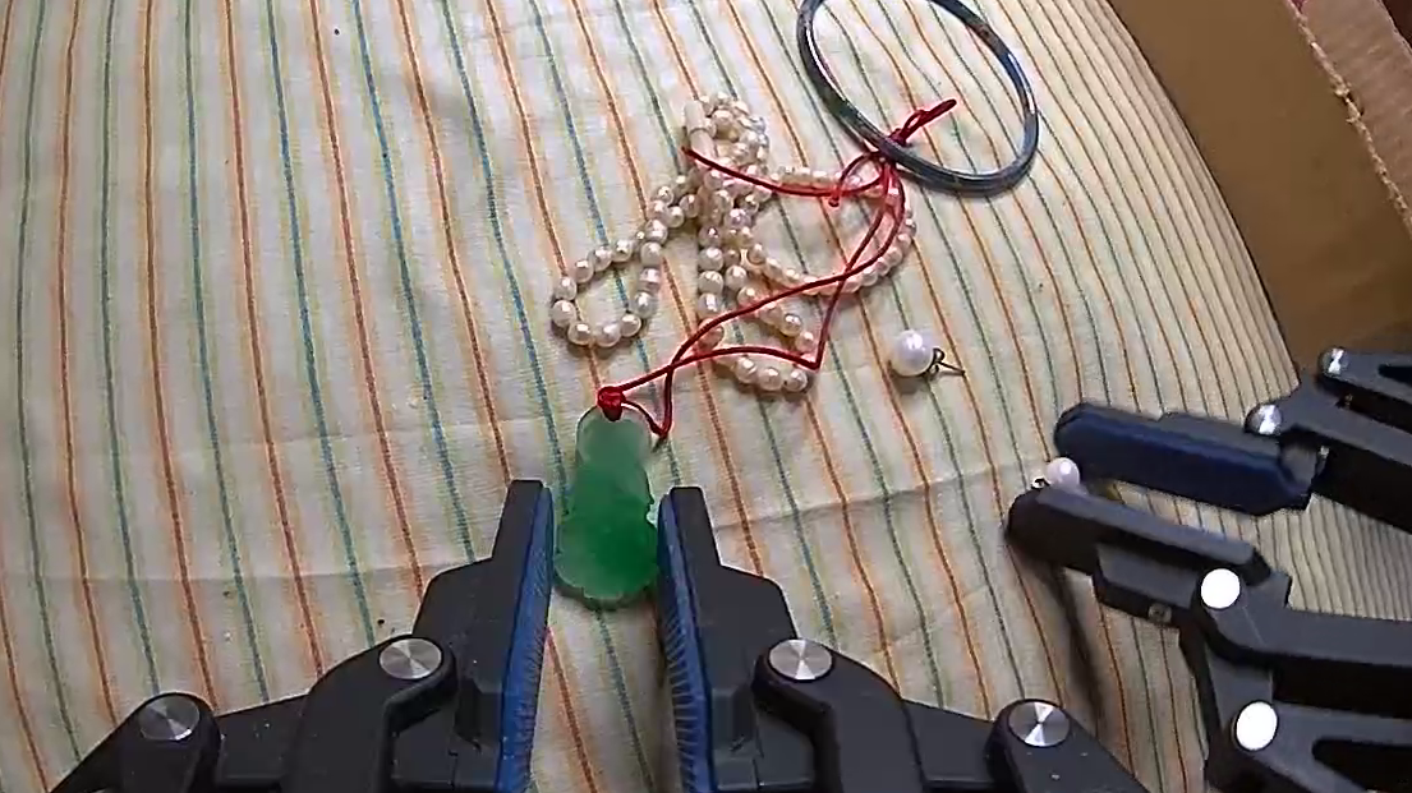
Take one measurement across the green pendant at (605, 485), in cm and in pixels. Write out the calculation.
Actual size ≈ 3.1 cm
Endpoints: (605, 418), (605, 607)
Size in pixels = 607 - 418 = 189 px
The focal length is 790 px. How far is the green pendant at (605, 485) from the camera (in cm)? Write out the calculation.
Depth = focal length * actual size / size in pixels = 790 * 3.1 / 189 = 13.0 cm
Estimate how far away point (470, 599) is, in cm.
8.9
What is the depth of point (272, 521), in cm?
11.2
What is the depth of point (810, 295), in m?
0.146
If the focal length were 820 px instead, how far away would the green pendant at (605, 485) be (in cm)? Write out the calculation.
Depth = focal length * actual size / size in pixels = 820 * 3.1 / 189 = 13.4 cm
